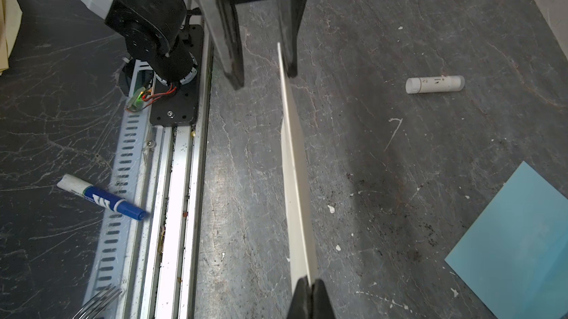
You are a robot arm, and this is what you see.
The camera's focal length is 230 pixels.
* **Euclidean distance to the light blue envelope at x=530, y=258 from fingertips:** 40.8 cm.
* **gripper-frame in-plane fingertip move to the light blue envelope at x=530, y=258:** 32.1 cm to the right / 18.4 cm down.
